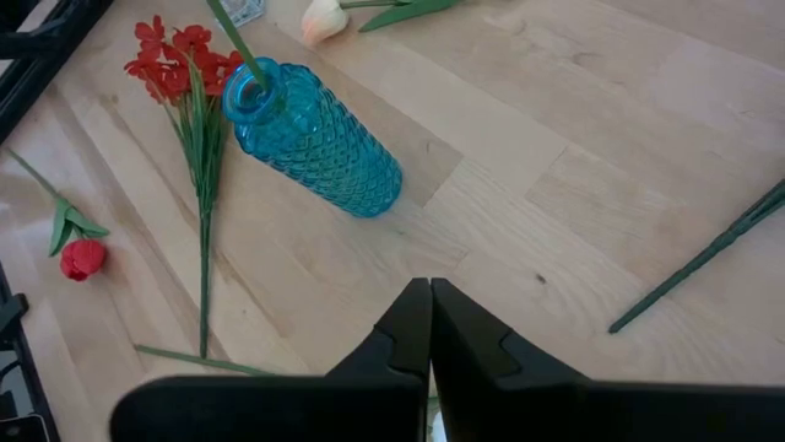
1. With view-space z negative in front of the camera, would the teal vase or the red flower @ (82, 257) have a z of greater magnitude? Answer the red flower @ (82, 257) or the teal vase.
the red flower
2. In the OpenGL convention, where the camera looks down the negative z axis, which object has the more negative z value, the teal vase or the broad green leaf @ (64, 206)?
the broad green leaf
3. Would a robot that believes the teal vase is further right than the broad green leaf in this view be mistaken?
no
4. If a laser dot intended for the broad green leaf fell on the teal vase, would the dot be off to the right or left of where it should be?
right
5. To centre the red flower @ (82, 257) by extending the frame, which side should I extend, left or right?
left
